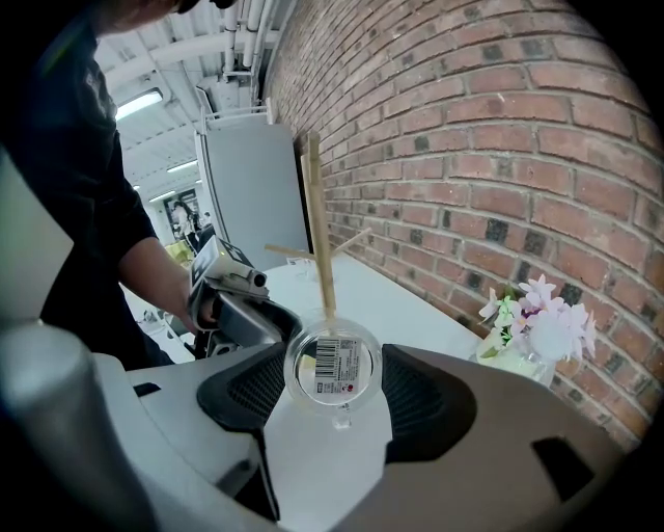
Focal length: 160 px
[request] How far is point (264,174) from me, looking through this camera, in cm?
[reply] About 79.0 centimetres.
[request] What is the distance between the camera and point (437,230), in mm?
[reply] Close to 335 millimetres.
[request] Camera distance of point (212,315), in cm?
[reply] Its depth is about 15.6 centimetres.
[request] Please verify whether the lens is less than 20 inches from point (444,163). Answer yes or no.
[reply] yes
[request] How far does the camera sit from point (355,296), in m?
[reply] Looks like 0.479 metres.
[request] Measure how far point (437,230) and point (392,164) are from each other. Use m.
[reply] Just about 0.222 metres.
